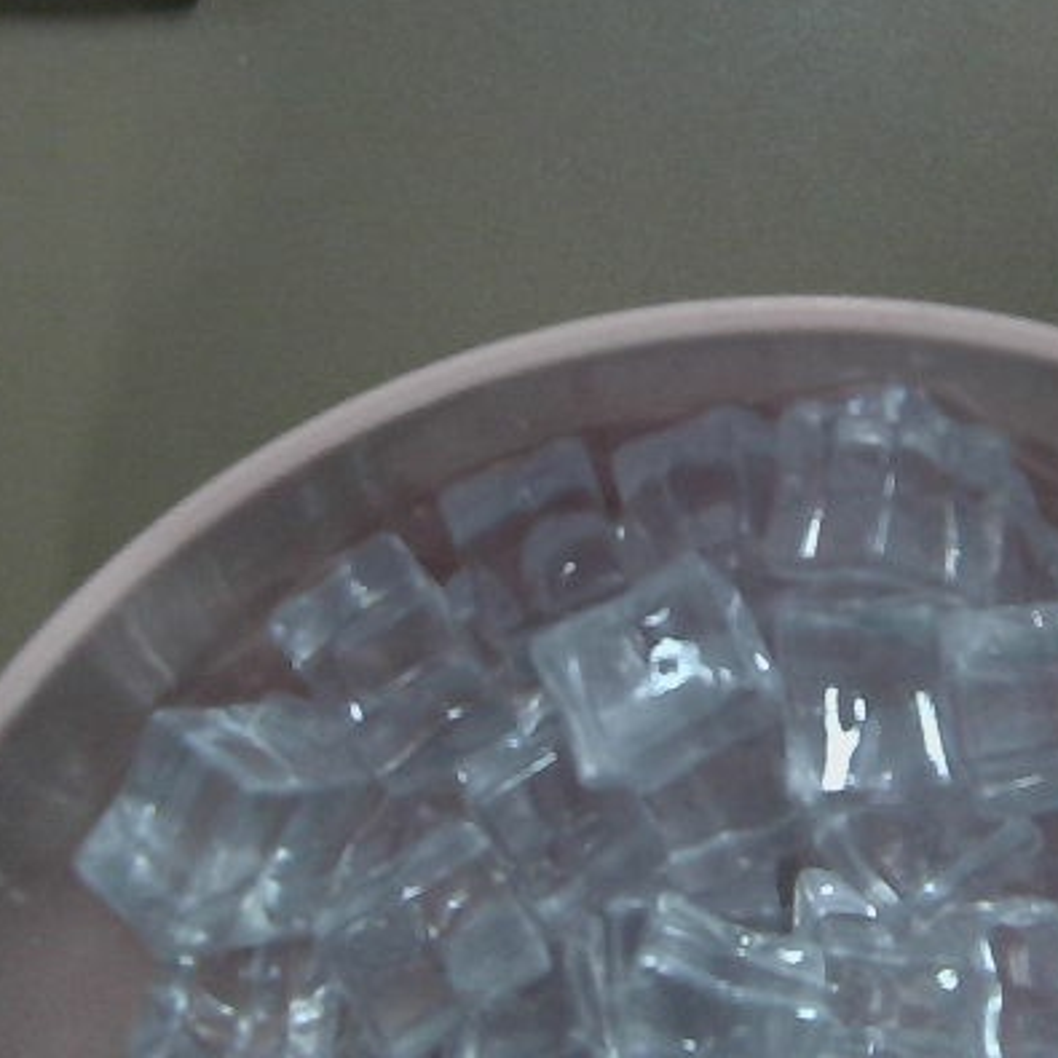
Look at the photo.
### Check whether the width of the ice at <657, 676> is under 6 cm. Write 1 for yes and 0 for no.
1

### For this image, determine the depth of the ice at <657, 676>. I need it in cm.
15.5 cm

